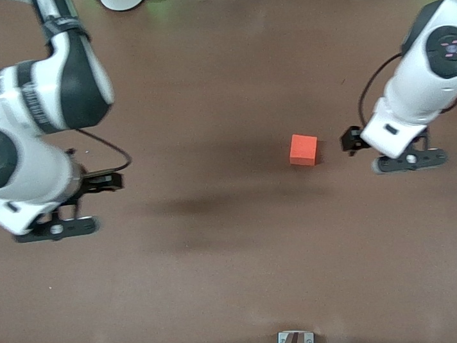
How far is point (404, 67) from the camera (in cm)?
56.4
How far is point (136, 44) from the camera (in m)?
1.250
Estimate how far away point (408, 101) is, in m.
0.581
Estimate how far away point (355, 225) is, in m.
1.053
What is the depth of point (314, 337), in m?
0.955
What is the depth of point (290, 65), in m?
1.217
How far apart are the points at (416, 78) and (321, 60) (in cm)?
70.0
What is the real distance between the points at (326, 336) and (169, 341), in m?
0.359
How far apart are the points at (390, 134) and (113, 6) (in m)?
1.024
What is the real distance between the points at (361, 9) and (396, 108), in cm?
74.7
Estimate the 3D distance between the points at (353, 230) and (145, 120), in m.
0.631
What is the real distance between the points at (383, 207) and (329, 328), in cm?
31.4
